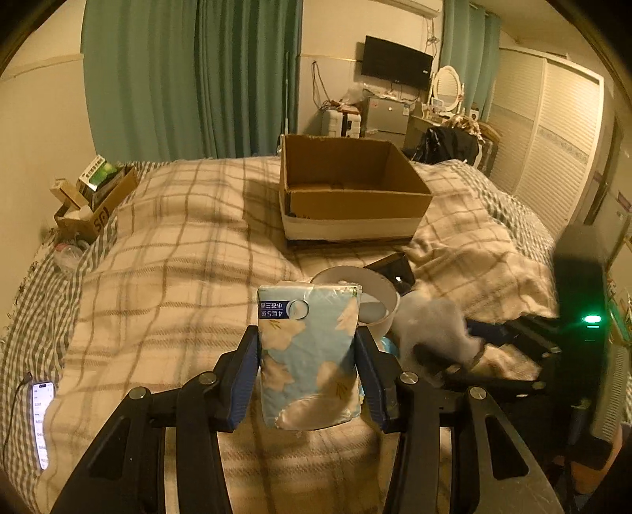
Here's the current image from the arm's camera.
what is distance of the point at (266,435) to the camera 12.8 cm.
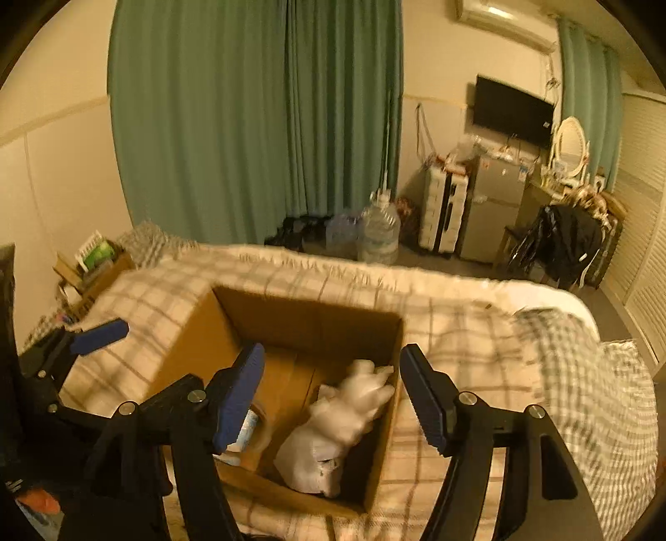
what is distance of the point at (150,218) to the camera 83.9 cm.
